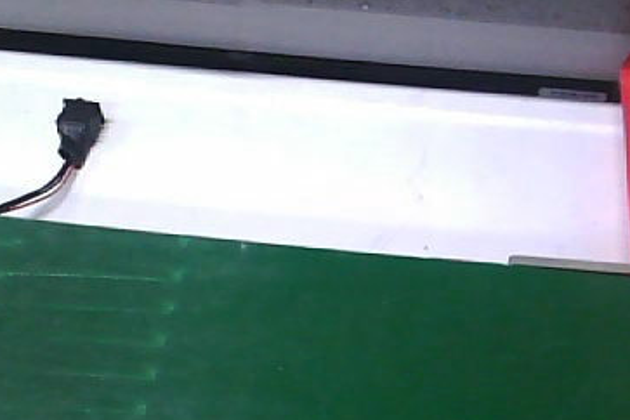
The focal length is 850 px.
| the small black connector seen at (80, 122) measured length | 3.6cm. |
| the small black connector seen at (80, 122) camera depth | 47.1cm. |
